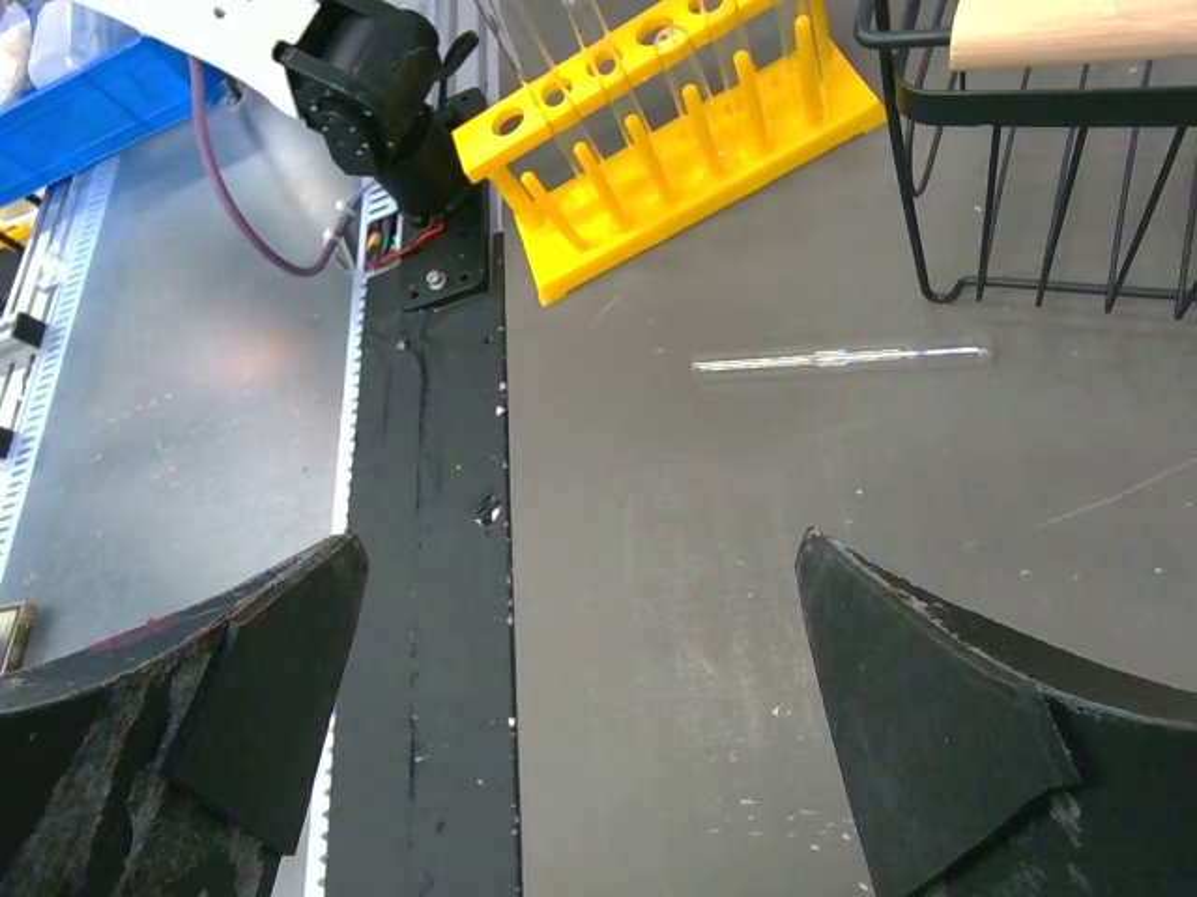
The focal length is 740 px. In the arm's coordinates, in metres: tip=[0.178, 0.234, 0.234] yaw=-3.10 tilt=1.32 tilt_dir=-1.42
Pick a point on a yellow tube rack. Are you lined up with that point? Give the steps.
Yellow tube rack: at (792, 111)
Where the gripper would land if it went straight down: (761, 684)
Gap right in the image ~ 0.051 m
Gap up in the image ~ 0.328 m
Image right, in the arm's axes = (cos(yaw), sin(yaw)) = (cos(-3.10), sin(-3.10)) = (-0.999, -0.042)
Image up, in the arm's axes = (-sin(yaw), cos(yaw)) = (0.042, -0.999)
Move = gap right * image right + gap up * image up = 0.051 * (-0.999, -0.042) + 0.328 * (0.042, -0.999) = (-0.037, -0.330) m
New position = tip + move = (0.178, 0.234) + (-0.037, -0.330) = (0.141, -0.096) m
Length of the move = sqrt((-0.037)**2 + (-0.330)**2) = 0.332 m
Lined up (within 0.02 m)? 0.332 >= 0.02, so no
